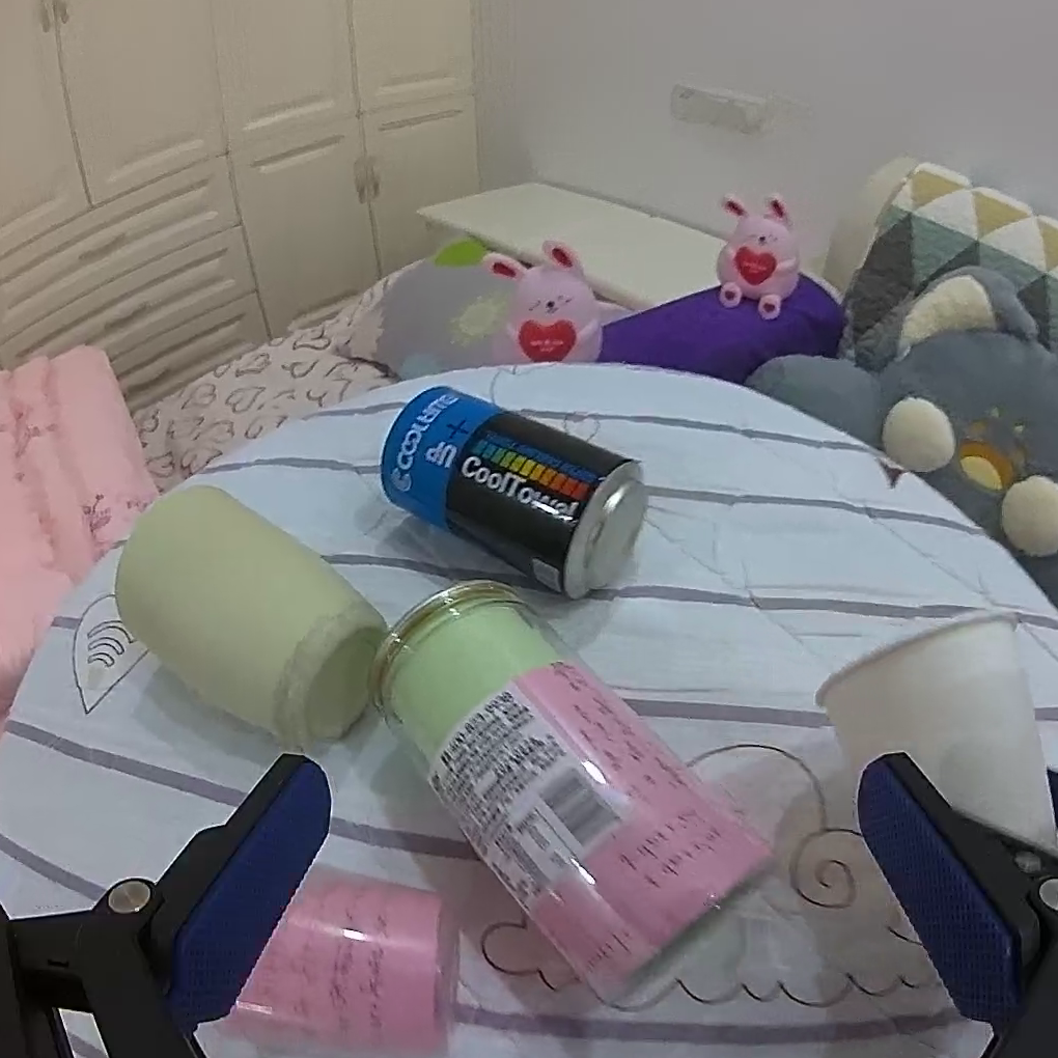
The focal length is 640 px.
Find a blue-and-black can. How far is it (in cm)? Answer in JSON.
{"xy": [554, 504], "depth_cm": 24.5}
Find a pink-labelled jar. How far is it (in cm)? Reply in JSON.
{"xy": [358, 967], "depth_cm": 13.4}
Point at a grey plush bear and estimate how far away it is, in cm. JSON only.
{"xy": [1027, 434], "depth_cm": 59.0}
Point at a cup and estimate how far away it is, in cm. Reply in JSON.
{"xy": [941, 696], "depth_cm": 14.4}
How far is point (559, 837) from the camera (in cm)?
15.3
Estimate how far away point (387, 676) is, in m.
0.199
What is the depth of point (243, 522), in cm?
22.1
